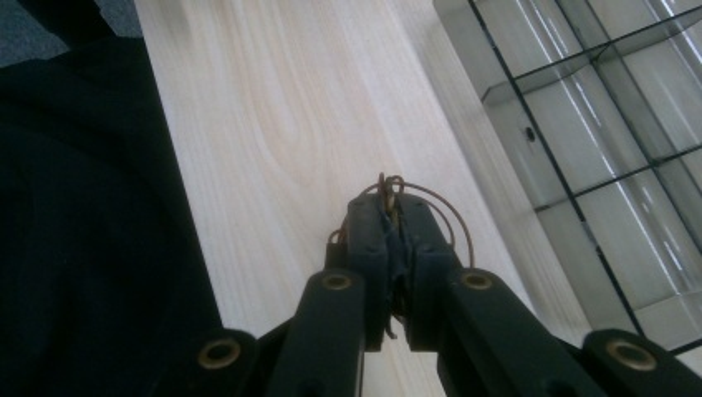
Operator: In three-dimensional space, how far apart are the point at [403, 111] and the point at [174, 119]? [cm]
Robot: 13
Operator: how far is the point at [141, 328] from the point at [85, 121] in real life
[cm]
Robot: 14
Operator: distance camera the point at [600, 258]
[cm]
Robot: 17
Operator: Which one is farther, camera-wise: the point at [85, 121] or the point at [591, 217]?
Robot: point at [85, 121]
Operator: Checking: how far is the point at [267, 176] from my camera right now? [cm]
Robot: 19
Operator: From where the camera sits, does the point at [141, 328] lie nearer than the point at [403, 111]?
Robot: No.
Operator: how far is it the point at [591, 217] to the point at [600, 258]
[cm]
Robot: 2
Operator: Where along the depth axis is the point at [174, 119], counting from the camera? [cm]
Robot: 20
